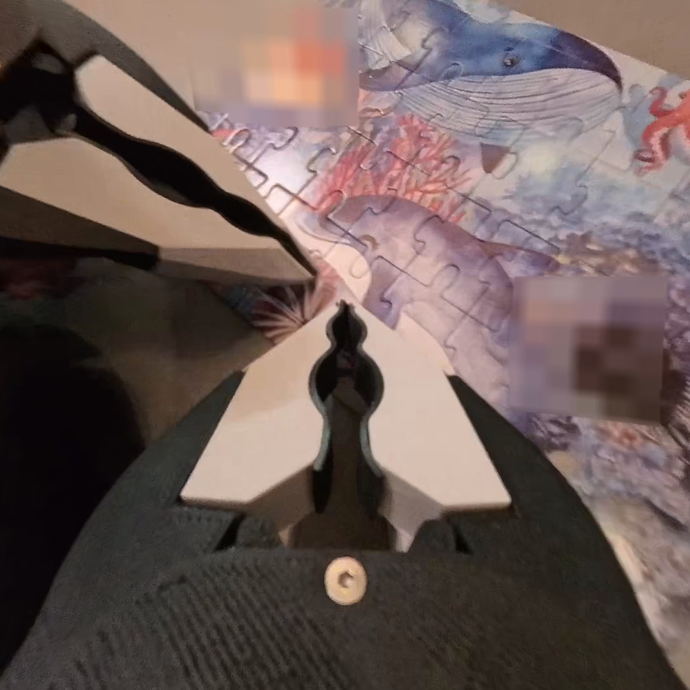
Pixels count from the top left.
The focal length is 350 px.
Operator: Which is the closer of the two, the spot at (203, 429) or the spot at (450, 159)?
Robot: the spot at (203, 429)
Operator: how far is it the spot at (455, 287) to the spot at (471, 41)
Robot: 14.1 centimetres
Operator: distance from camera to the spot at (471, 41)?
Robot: 18.2 centimetres
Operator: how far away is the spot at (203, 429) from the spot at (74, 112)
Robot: 12.2 centimetres
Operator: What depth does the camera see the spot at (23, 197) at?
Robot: 9.3 centimetres
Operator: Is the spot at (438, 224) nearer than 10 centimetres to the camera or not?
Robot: no
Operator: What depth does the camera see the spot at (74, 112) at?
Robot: 11.9 centimetres
